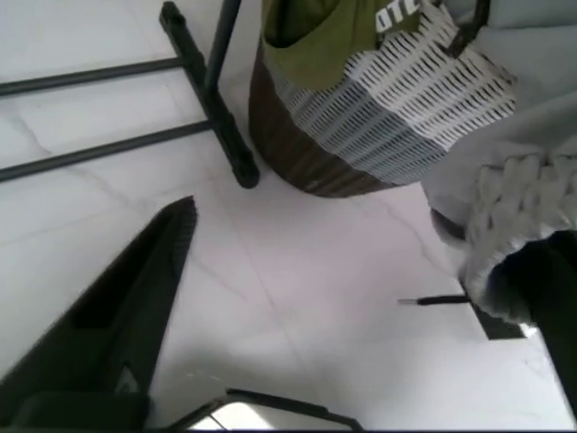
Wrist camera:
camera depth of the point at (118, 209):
66.3 cm.
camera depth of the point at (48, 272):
60.2 cm.
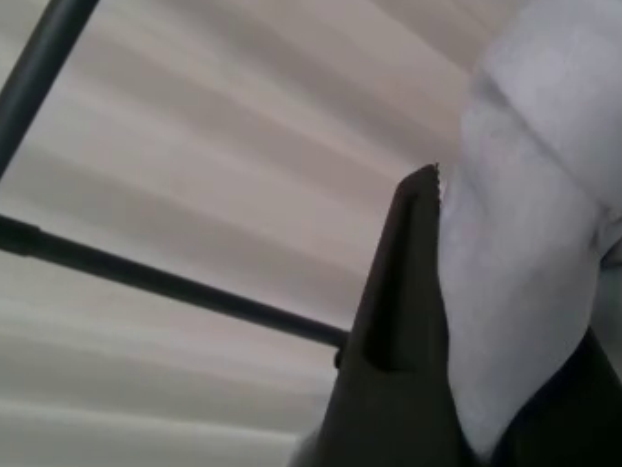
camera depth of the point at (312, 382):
159.1 cm.
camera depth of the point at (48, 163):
109.2 cm.
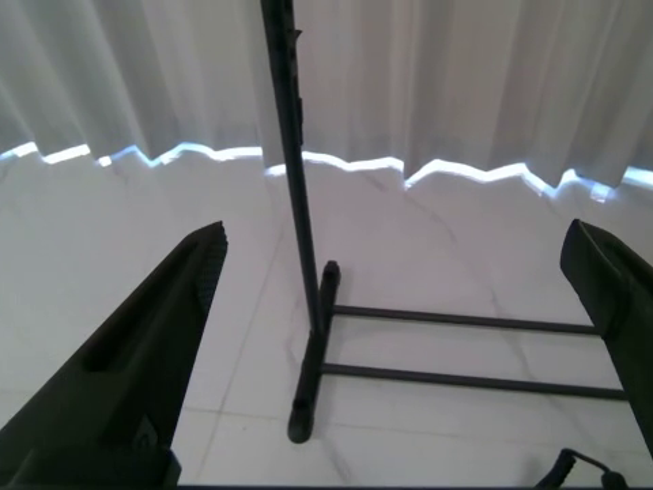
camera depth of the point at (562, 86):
108.2 cm.
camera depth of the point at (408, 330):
91.8 cm.
